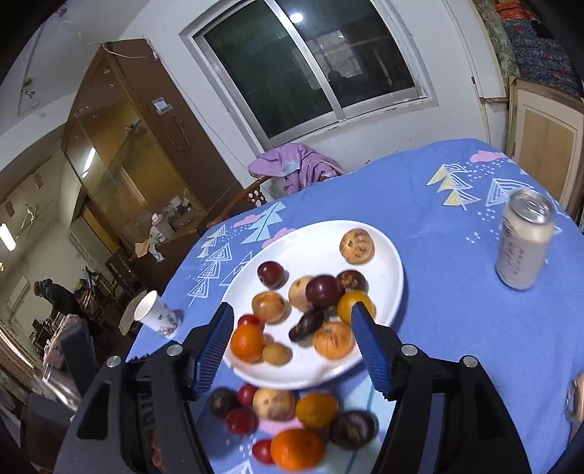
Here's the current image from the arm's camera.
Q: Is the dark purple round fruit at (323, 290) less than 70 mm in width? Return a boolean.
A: true
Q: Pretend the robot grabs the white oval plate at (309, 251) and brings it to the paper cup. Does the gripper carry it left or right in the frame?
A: left
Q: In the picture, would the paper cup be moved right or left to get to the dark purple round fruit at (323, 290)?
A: right
